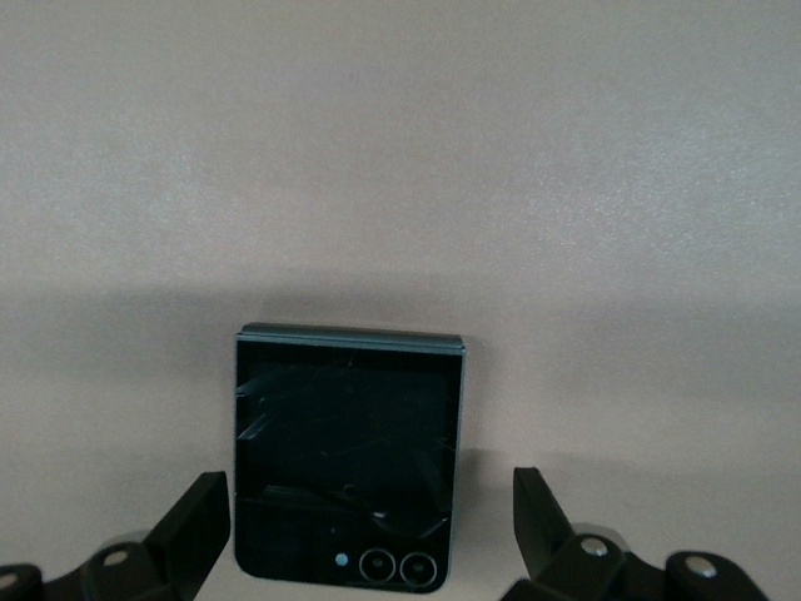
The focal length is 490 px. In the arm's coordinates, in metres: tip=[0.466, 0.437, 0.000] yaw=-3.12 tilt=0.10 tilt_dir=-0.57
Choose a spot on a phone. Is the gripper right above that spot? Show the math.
Phone: pixel (348, 412)
Where the gripper would land: (371, 478)
Gap right in the image ≈ -0.004 m
Gap up in the image ≈ 0.027 m
Image right, in the arm's axes = (cos(yaw), sin(yaw)) = (cos(-3.12), sin(-3.12)) = (-1.000, -0.022)
Image up, in the arm's axes = (-sin(yaw), cos(yaw)) = (0.022, -1.000)
Move = gap right * image right + gap up * image up = -0.004 * (-1.000, -0.022) + 0.027 * (0.022, -1.000) = (0.005, -0.027) m
Target = tip + move = (0.466, 0.437) + (0.005, -0.027) = (0.471, 0.410) m
Distance to move = sqrt(0.005^2 + (-0.027)^2) = 0.027 m
Lined up (within 0.02 m)? 0.027 >= 0.02, so no
